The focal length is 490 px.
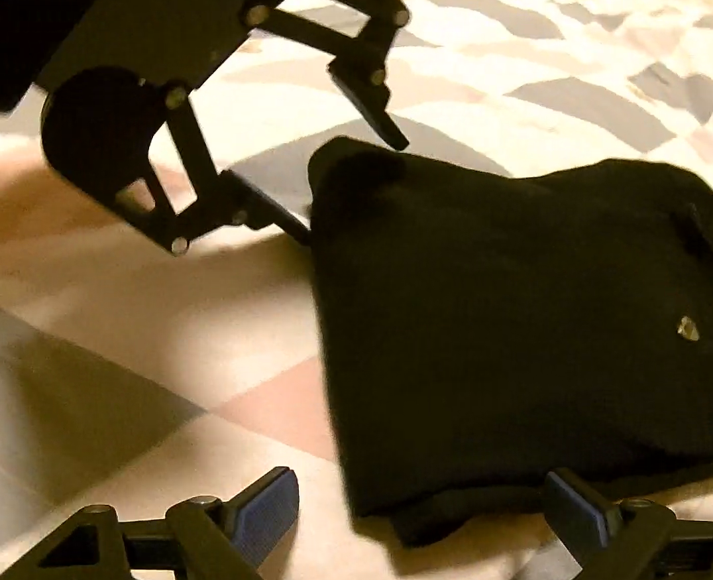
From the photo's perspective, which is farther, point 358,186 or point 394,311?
point 358,186

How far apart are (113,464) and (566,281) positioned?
0.667 feet

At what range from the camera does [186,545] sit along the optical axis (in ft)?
0.240

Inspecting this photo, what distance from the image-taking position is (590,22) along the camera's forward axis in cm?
61.9

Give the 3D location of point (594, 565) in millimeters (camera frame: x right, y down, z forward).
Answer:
(36, 42, 62)

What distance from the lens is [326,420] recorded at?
0.600 ft

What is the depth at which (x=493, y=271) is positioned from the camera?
20.5cm

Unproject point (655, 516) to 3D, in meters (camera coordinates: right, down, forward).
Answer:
(0.055, 0.041, 0.072)

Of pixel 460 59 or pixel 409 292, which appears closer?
pixel 409 292

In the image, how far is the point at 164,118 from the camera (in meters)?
0.167

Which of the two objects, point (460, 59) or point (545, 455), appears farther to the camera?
point (460, 59)

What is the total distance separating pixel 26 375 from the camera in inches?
6.77

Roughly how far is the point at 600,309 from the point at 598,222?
69mm

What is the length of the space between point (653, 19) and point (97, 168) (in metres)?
0.831

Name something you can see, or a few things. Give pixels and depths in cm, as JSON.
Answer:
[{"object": "black garment", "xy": [527, 327], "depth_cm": 18.8}]

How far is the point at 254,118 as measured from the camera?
26.4 cm

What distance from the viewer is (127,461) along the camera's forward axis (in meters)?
0.160

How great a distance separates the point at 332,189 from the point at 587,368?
0.134 meters
